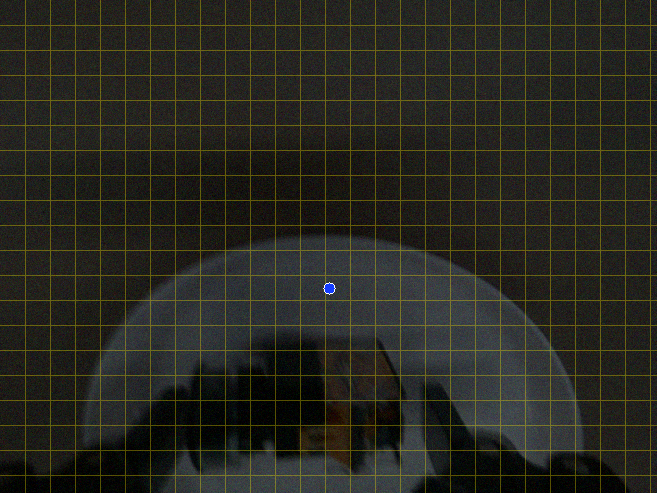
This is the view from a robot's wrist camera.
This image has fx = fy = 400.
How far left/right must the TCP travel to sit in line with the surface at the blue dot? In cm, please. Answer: 1.0 right
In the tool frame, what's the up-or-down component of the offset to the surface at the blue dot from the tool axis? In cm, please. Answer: 4.8 up
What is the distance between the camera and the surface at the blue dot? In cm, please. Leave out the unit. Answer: 14.3
